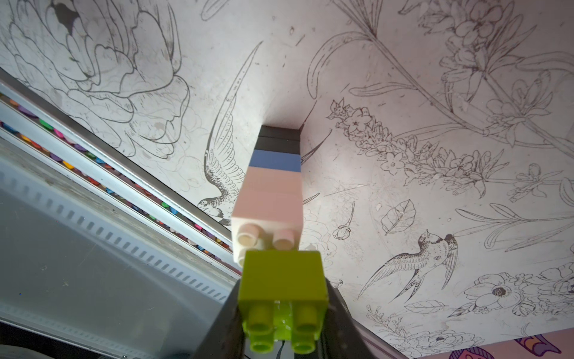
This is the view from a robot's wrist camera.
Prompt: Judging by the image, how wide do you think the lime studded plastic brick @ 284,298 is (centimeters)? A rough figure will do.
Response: 3 centimeters.

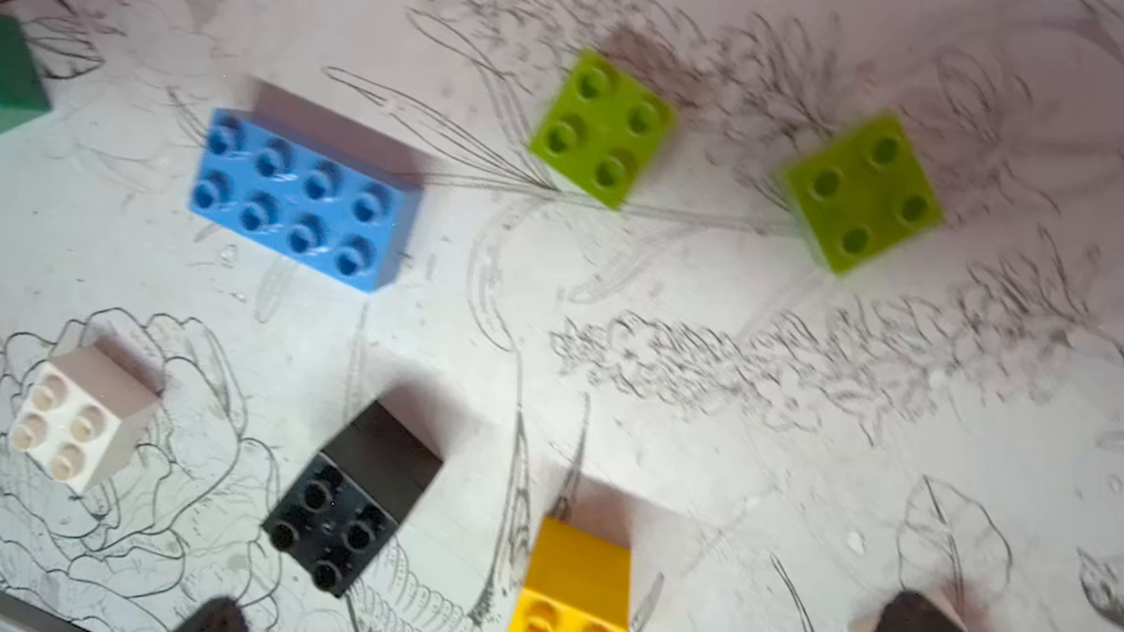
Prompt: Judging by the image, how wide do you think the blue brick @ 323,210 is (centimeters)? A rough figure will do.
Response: 3 centimeters.

